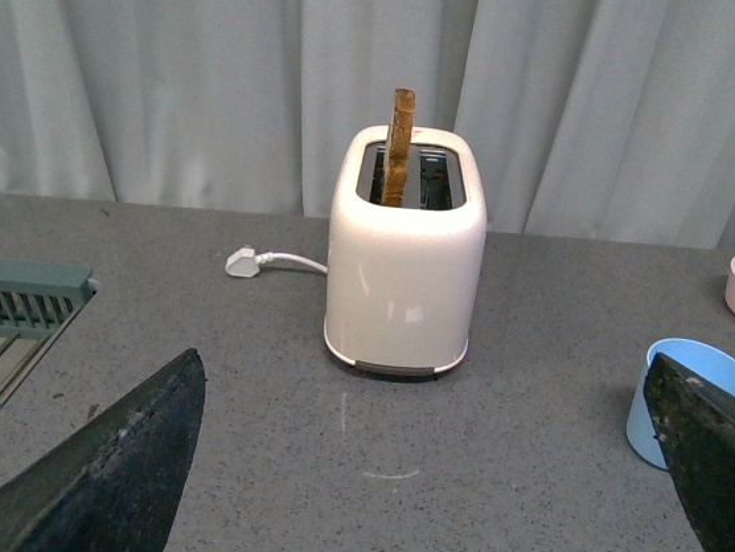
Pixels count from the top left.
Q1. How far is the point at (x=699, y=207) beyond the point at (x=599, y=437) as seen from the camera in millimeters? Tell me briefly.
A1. 238 millimeters, approximately.

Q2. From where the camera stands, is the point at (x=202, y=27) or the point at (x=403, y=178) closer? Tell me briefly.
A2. Closer: the point at (x=403, y=178)

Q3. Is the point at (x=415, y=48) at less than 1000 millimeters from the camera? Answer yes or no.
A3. yes

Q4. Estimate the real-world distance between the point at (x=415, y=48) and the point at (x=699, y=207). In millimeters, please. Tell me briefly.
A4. It's about 422 millimeters.

